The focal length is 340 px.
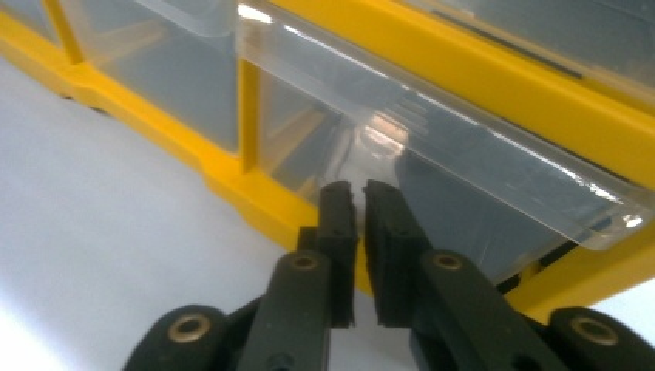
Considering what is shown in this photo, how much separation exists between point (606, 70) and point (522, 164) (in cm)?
2.5

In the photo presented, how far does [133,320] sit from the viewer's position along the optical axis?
134 millimetres

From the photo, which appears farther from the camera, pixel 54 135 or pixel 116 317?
pixel 54 135

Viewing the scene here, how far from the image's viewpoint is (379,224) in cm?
8.1

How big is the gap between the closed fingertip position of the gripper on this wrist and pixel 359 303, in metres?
0.063

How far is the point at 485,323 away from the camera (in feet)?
0.174

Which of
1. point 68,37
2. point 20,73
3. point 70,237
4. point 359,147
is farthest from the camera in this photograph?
point 20,73

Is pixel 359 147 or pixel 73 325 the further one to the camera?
pixel 73 325

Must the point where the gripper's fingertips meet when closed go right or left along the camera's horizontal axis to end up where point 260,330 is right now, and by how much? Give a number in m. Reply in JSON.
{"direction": "left", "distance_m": 0.019}

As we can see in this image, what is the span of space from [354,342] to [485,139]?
0.103 m

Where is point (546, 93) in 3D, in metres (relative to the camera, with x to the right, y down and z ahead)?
(0.046, -0.019, 0.070)

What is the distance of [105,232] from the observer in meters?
0.154

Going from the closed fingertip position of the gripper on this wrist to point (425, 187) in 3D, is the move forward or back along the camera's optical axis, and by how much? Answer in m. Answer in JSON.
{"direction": "back", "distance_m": 0.020}

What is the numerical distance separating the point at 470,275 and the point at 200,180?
0.153 m

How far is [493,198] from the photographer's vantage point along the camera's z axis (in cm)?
10.1

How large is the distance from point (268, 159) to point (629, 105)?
121 mm

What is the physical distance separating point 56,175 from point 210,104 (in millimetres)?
91

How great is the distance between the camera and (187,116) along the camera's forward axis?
16.5 cm

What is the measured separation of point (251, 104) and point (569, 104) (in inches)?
3.97

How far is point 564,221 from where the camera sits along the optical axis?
0.085m

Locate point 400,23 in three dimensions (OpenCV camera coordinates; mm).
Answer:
(17, -37, 77)

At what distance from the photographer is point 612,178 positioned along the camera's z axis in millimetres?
75

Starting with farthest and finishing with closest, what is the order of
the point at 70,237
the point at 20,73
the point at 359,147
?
the point at 20,73
the point at 70,237
the point at 359,147

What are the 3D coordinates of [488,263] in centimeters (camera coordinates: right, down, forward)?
(4.7, 2.3, 9.7)

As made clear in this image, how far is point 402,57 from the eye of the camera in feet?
0.269

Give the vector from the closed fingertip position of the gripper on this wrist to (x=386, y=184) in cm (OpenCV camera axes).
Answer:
(0.8, -0.7, -1.6)

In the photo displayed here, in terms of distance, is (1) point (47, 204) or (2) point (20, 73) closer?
(1) point (47, 204)
